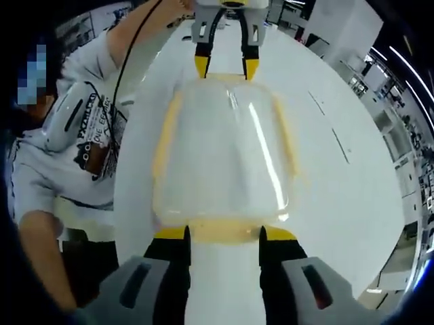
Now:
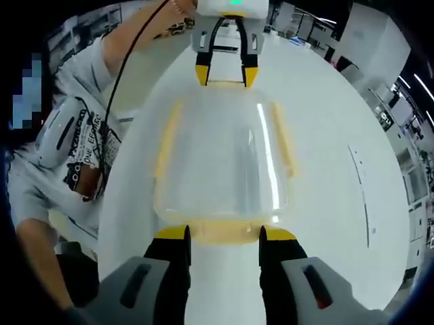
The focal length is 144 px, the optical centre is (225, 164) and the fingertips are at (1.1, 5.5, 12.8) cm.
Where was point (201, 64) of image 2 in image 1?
[200, 55]
